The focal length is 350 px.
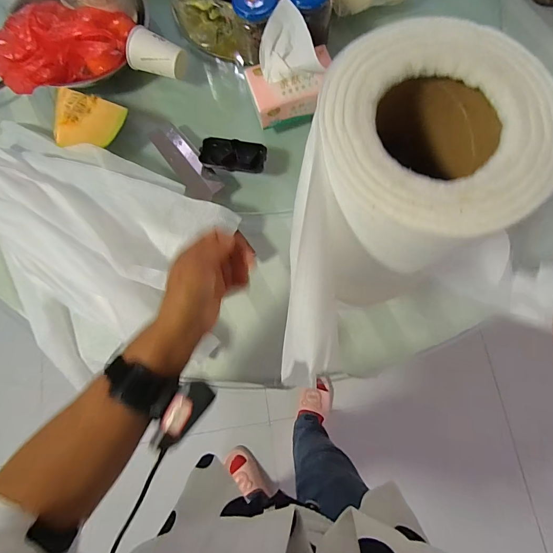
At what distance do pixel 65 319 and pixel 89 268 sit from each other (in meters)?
0.108

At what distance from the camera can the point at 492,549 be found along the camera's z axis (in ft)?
3.778

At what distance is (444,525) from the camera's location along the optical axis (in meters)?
1.178

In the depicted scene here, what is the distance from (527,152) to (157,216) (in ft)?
1.640

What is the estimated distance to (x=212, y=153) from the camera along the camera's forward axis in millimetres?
588

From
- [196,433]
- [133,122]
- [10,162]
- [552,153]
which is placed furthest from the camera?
[196,433]

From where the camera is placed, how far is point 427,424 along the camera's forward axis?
50.85 inches

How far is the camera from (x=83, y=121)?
21.87 inches

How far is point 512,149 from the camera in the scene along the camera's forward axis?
17.3 centimetres

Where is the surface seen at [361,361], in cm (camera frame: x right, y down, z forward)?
(13.6, 13.1, 56.4)

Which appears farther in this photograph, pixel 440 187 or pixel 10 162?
pixel 10 162

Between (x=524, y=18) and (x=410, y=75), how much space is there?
2.603ft

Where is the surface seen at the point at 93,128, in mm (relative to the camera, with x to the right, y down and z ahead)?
(-305, -248, 561)

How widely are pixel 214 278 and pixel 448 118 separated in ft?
0.851

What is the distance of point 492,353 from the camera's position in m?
1.206

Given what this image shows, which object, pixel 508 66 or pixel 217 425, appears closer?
pixel 508 66

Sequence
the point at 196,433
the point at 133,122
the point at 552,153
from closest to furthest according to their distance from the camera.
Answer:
the point at 552,153
the point at 133,122
the point at 196,433

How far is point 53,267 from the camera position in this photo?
1.813 ft

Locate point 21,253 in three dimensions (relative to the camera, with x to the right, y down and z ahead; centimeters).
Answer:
(-40.4, -4.1, 56.0)

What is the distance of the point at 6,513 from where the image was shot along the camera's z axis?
29.3cm

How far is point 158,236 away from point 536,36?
865 millimetres

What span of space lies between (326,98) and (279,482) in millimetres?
1321

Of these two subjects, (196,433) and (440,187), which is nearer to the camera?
(440,187)
